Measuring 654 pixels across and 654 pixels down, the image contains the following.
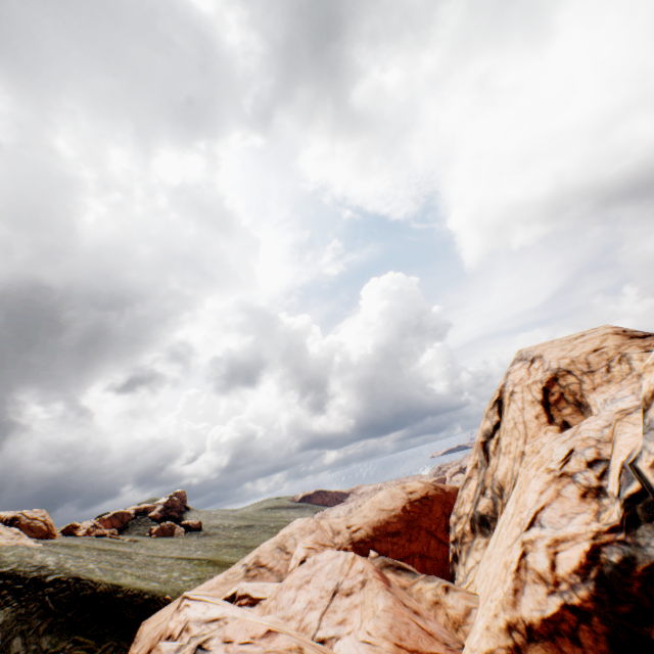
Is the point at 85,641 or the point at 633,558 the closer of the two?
the point at 633,558

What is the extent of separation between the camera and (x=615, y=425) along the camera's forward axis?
9.88 meters

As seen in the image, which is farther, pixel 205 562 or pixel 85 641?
pixel 205 562

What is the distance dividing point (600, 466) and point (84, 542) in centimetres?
8394

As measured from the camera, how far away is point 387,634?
29.8ft

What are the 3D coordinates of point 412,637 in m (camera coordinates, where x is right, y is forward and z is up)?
(2.41, 9.23, -8.76)

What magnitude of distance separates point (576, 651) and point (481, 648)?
255cm

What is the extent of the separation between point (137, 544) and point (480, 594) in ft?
265

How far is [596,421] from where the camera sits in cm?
1083

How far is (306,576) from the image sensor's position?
13578 millimetres

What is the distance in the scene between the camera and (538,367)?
1541 centimetres

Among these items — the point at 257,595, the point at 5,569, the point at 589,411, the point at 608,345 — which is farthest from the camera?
the point at 5,569

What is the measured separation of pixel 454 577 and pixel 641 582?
45.6ft

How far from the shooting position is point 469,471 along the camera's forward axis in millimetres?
19016

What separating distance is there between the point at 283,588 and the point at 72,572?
99.0 ft

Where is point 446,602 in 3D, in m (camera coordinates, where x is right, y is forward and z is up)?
(4.57, 12.55, -10.57)

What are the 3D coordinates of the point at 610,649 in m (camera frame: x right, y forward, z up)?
(5.96, 6.87, -6.77)

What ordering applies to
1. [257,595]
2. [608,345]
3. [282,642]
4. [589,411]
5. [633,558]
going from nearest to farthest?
[633,558] → [282,642] → [589,411] → [608,345] → [257,595]

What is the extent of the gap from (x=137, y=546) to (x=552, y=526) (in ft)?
274

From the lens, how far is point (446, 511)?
912 inches

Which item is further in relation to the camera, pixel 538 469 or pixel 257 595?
pixel 257 595

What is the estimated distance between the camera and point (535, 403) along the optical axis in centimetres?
1429

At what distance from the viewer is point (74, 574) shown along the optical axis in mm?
30016
